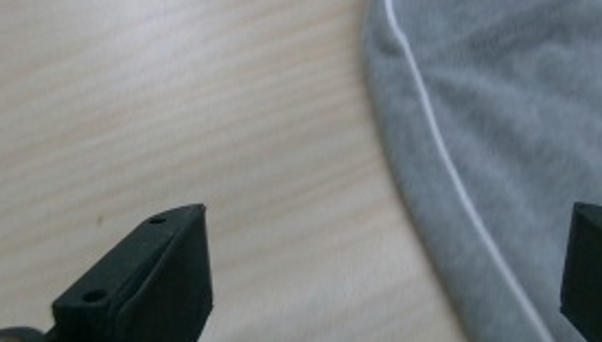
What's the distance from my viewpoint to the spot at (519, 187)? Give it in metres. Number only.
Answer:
0.15
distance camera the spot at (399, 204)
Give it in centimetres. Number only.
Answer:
15
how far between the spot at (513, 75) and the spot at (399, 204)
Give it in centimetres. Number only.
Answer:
8
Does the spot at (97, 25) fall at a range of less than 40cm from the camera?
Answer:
Yep.
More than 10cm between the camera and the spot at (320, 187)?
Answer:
Yep.
